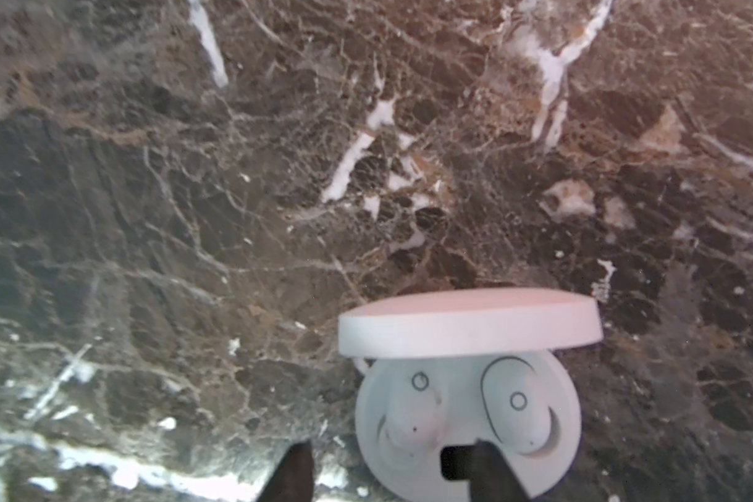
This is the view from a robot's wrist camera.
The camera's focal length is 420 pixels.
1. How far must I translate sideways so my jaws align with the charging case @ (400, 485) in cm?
right by 0.4 cm
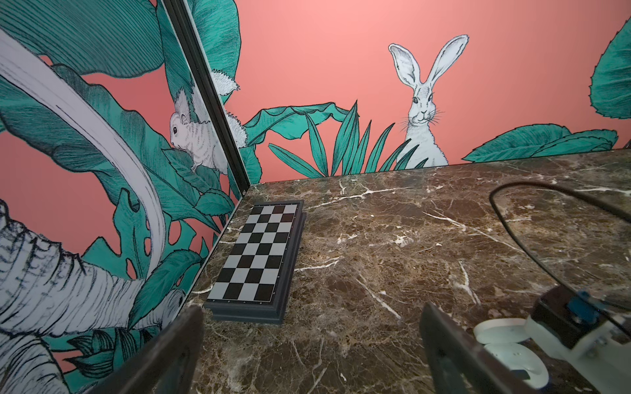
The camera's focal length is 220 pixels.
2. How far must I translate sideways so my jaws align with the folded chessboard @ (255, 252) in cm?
left by 9.7 cm
